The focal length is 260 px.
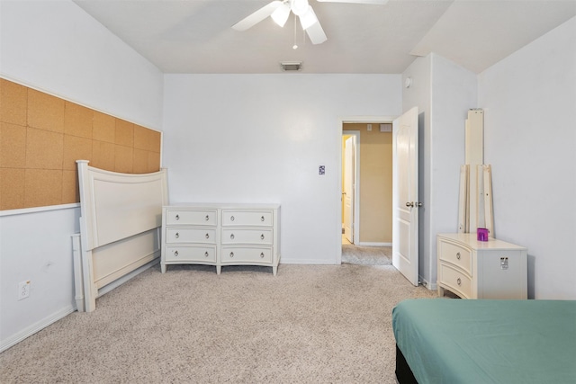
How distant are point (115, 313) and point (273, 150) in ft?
8.18

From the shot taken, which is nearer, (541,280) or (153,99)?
(541,280)

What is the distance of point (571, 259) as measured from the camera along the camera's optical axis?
1851 millimetres

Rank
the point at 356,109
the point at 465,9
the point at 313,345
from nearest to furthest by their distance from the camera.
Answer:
the point at 313,345
the point at 465,9
the point at 356,109

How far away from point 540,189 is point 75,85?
397cm

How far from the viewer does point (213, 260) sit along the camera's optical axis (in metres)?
3.20

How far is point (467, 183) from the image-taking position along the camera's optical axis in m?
2.68

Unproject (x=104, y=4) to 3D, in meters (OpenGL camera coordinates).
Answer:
(-1.58, 1.62, -2.26)

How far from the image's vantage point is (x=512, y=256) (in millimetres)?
2078

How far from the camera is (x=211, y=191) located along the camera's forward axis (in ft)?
12.2

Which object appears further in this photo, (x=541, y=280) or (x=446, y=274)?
(x=446, y=274)

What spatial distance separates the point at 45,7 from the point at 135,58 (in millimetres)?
1079

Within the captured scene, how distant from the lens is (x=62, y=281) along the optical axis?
2176mm

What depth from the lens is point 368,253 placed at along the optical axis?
14.0ft

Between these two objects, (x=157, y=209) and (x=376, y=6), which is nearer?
(x=376, y=6)

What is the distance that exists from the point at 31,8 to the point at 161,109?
178cm

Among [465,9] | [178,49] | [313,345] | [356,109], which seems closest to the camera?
[313,345]

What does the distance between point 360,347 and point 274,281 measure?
4.52ft

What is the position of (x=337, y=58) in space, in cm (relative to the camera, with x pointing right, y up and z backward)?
(59, 161, -317)

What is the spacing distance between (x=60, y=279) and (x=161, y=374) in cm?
135

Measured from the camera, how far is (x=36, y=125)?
1968 mm

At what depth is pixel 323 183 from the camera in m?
3.64

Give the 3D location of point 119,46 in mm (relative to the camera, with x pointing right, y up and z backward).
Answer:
(-1808, 1562, -2812)
